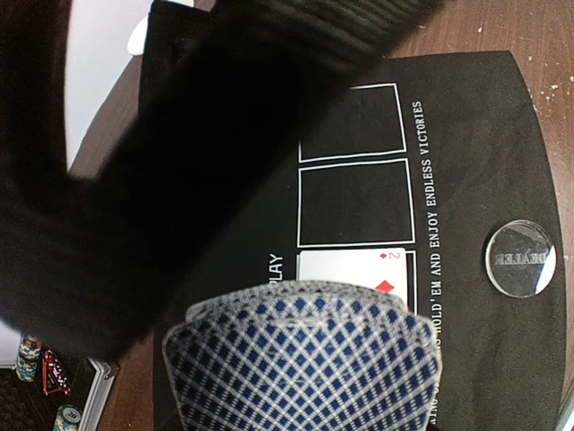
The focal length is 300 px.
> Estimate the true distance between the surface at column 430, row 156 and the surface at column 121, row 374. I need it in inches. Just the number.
15.7
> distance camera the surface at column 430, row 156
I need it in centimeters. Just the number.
23.2
